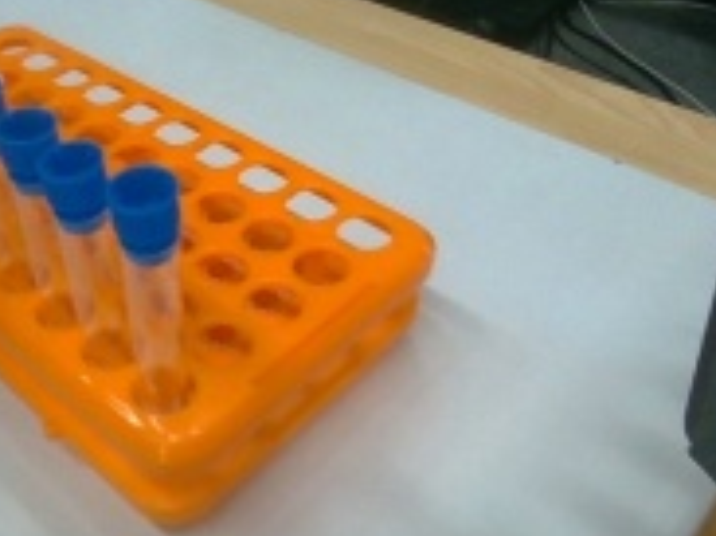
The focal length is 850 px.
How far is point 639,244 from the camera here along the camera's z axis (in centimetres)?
36.5

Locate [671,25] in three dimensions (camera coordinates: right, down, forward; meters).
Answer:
(0.630, -0.504, 1.889)

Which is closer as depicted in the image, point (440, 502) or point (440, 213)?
point (440, 502)

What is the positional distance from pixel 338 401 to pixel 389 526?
1.87 inches

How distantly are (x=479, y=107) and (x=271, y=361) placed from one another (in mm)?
237

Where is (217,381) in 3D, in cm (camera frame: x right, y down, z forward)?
(-3.9, 3.1, 23.3)

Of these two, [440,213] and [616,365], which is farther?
[440,213]

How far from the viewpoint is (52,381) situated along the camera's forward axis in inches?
9.35

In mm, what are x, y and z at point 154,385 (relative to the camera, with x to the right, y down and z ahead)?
(-54, 31, 221)

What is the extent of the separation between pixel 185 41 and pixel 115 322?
0.955 ft

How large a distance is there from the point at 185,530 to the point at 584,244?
198mm

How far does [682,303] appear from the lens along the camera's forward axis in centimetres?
34.1

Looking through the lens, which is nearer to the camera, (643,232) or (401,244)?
(401,244)

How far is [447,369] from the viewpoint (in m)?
0.309

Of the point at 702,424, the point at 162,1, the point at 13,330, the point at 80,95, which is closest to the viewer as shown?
the point at 702,424

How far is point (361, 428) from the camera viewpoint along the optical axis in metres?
0.286

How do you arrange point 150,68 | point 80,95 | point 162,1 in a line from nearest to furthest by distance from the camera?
point 80,95, point 150,68, point 162,1

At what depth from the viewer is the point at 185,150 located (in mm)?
313

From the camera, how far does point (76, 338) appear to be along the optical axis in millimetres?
241

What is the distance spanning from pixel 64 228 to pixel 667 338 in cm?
22.1

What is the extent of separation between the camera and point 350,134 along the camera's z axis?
0.413m

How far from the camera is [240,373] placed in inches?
9.30
